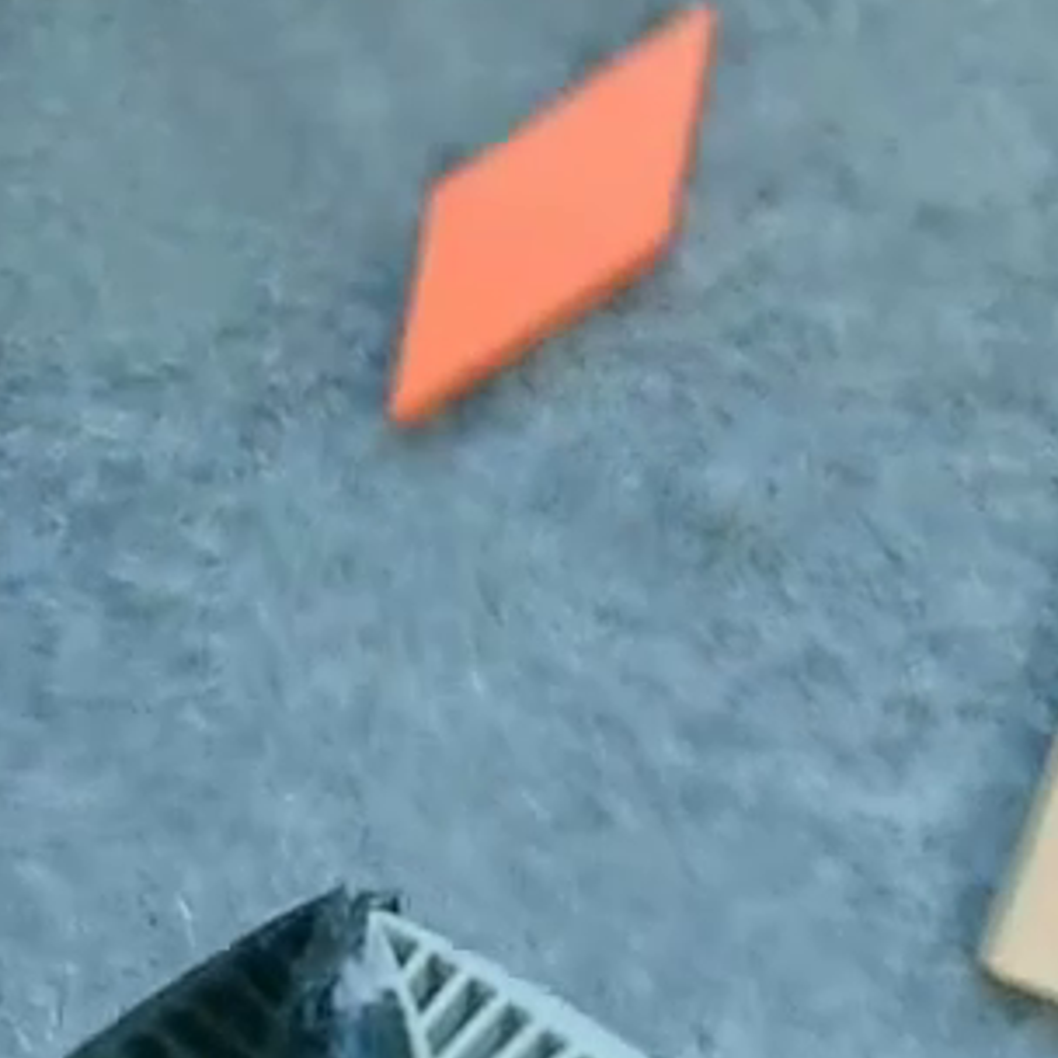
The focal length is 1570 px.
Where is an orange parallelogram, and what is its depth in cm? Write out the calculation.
Pixel: (558, 207)
Endpoints: (503, 145), (607, 293)
Size in the image = sqrt((607 - 503)**2 + (293 - 145)**2) = 181 px
Physical size ~ 2.7 cm
Distance from the camera = focal length * physical size / size in the image = 1570 * 2.7 / 181 = 23.4 cm
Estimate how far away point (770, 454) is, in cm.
23.5
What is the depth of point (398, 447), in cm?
24.2
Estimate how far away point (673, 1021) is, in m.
0.236
